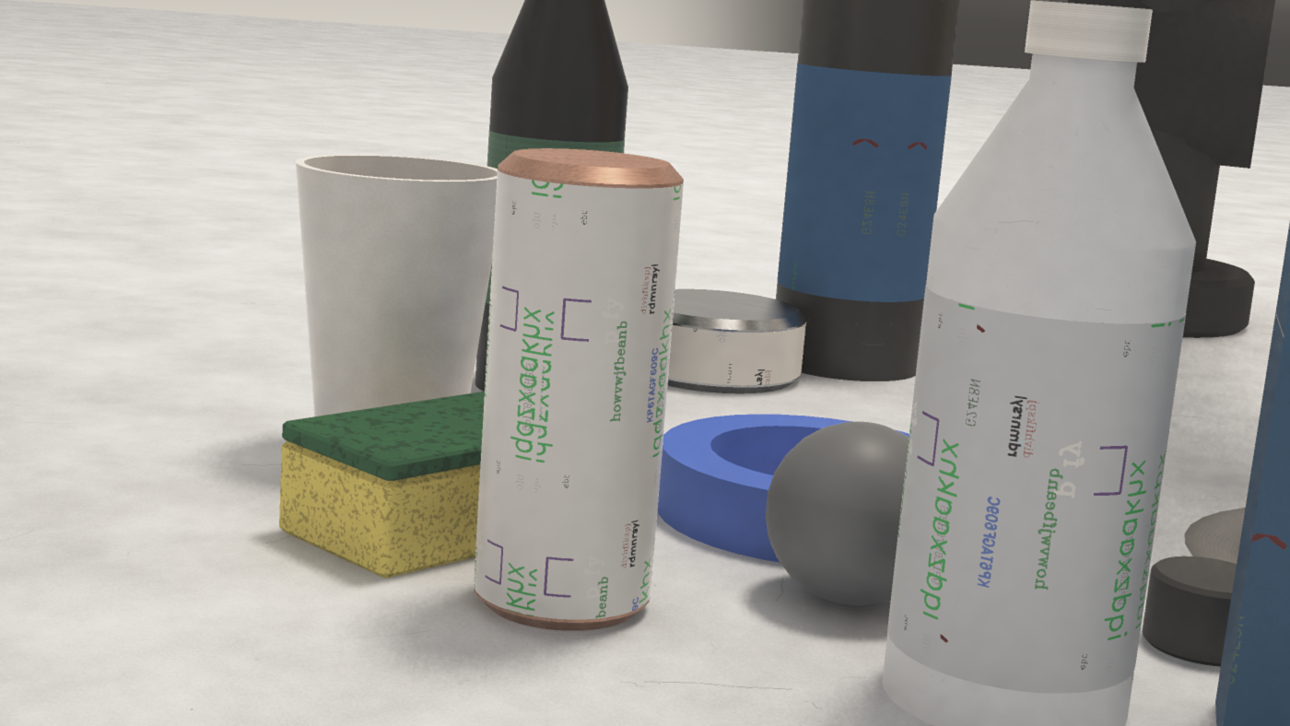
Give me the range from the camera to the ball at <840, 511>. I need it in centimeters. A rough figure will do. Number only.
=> 52
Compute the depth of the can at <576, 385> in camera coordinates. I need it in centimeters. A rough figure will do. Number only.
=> 49
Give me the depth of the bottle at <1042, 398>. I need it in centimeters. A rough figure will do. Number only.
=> 43
